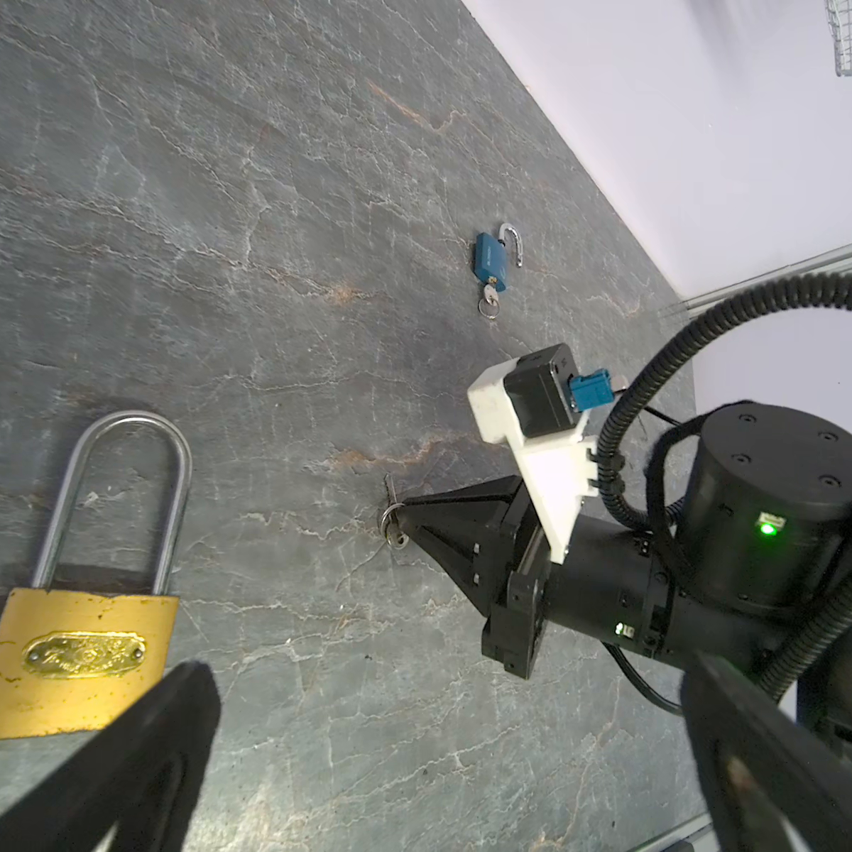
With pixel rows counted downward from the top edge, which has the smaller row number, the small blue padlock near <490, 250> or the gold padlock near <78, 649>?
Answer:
the small blue padlock
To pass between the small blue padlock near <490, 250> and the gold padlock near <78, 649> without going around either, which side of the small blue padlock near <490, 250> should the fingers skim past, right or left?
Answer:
left
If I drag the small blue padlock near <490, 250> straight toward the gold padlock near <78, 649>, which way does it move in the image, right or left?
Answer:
left
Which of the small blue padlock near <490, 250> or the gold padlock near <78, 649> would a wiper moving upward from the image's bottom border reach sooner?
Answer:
the gold padlock
